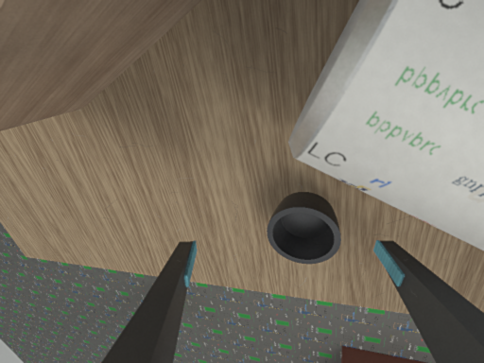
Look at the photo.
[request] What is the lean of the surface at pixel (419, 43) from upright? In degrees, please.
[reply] 73
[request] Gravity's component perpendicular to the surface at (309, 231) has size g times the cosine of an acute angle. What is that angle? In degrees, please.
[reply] 0
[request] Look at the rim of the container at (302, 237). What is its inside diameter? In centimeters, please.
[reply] 4
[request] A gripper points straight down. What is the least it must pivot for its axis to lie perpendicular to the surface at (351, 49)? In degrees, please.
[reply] 46
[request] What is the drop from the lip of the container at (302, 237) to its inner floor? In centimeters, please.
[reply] 2
